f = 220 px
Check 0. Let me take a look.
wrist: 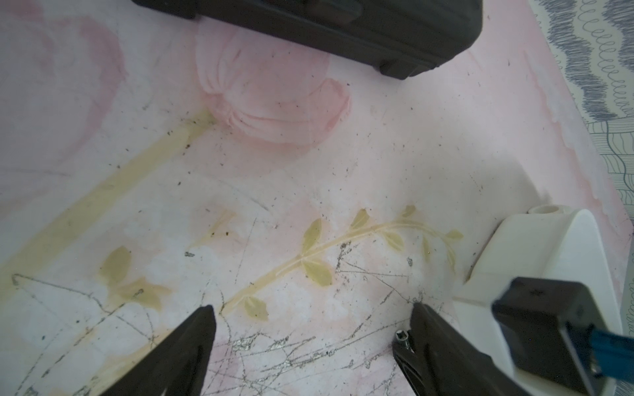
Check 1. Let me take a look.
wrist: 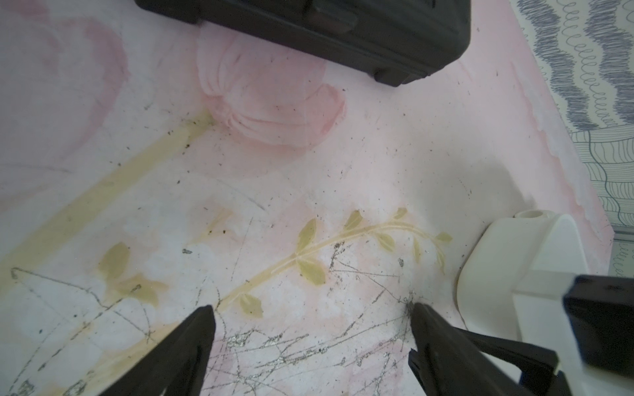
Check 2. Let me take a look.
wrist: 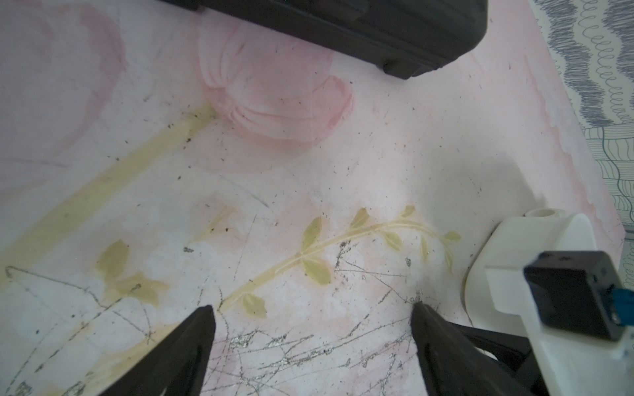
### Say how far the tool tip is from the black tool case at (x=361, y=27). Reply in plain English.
Approximately 15.1 cm.

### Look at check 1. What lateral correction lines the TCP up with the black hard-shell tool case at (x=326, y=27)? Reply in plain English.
0.8 cm to the right or so.

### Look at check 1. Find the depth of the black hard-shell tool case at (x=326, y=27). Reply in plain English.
I'd say 12.8 cm.

